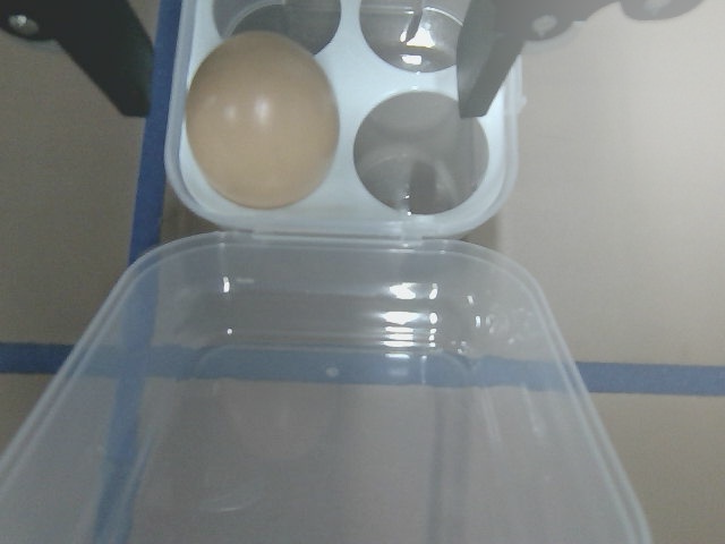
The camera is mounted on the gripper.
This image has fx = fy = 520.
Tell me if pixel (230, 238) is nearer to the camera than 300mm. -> Yes.
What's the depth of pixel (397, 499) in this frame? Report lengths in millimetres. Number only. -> 165
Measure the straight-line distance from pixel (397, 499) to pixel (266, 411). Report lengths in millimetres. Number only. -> 50
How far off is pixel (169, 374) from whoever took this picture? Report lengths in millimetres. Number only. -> 173
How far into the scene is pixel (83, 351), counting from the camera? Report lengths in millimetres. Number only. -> 174
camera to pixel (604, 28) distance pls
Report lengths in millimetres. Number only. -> 195
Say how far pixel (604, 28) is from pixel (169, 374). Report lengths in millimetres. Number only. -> 200
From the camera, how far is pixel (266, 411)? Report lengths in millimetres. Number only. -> 170
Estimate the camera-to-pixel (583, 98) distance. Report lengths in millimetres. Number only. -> 191
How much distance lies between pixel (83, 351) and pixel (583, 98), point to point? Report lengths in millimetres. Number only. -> 196
